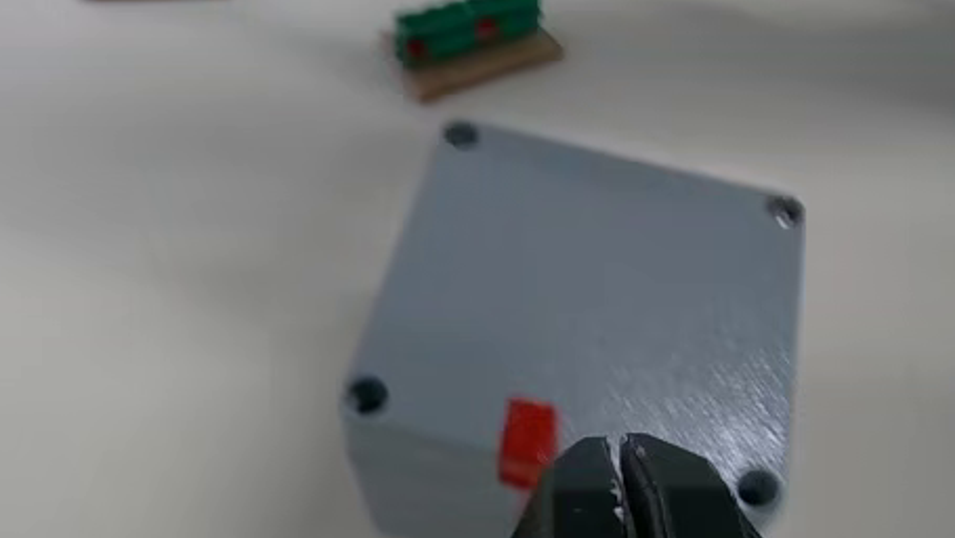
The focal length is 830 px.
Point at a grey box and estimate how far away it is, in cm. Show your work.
Position in the image: (609, 291)
Edges: (372, 315), (790, 407)
Size in pixels = √((790 − 372)² + (407 − 315)²) = 428 px
Real size ≈ 7.3 cm
Depth = focal length × real size / size in pixels = 830 × 7.3 / 428 = 14.2 cm
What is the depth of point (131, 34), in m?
0.245
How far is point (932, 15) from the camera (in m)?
0.296
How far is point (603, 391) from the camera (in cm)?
13.7
